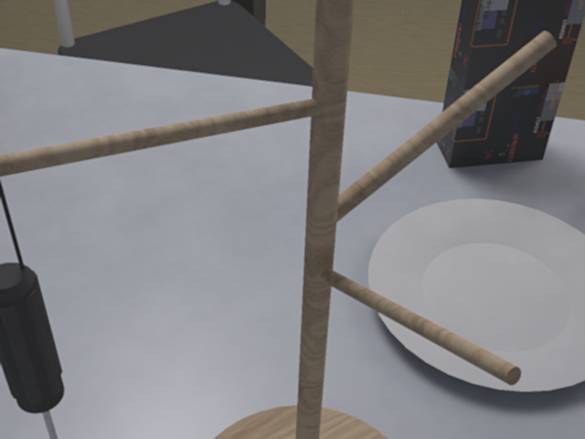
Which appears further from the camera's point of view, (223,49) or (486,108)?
(223,49)

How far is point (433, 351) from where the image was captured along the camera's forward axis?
1.977ft

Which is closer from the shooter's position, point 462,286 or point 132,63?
point 462,286

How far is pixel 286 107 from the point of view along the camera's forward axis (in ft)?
0.977

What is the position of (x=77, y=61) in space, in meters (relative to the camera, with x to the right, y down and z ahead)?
(-0.235, -0.172, 0.906)

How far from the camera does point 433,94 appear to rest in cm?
248.9

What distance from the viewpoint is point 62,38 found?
175.3 cm

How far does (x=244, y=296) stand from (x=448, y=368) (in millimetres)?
169

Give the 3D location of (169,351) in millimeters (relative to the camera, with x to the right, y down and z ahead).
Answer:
(-91, 98, 613)

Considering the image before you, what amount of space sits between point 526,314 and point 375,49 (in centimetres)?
212.4

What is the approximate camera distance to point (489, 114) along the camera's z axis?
2.447 ft

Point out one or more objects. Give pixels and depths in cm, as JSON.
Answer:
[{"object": "plate", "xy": [489, 288], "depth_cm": 66.3}]

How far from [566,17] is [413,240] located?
22.5 centimetres

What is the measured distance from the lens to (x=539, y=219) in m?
0.711

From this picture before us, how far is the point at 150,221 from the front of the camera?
0.718 m

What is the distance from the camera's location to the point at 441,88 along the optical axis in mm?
2516

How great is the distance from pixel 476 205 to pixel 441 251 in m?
0.061

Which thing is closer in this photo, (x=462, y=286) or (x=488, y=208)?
(x=462, y=286)
